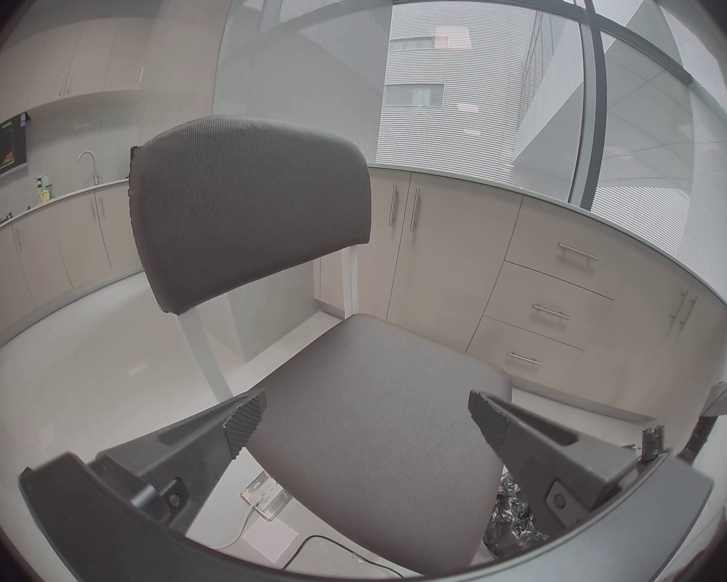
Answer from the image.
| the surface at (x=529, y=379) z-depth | 74.6 centimetres |
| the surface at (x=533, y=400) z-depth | 77.1 centimetres |
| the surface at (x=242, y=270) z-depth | 22.6 centimetres |
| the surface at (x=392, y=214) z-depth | 77.0 centimetres |
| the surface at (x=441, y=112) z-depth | 87.2 centimetres |
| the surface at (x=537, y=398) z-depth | 77.6 centimetres |
